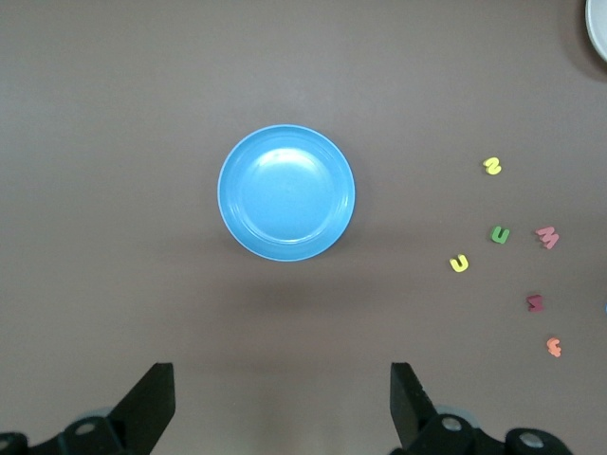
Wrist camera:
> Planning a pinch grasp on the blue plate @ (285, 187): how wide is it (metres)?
0.196 m
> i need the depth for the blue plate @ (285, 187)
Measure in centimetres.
54.6 cm
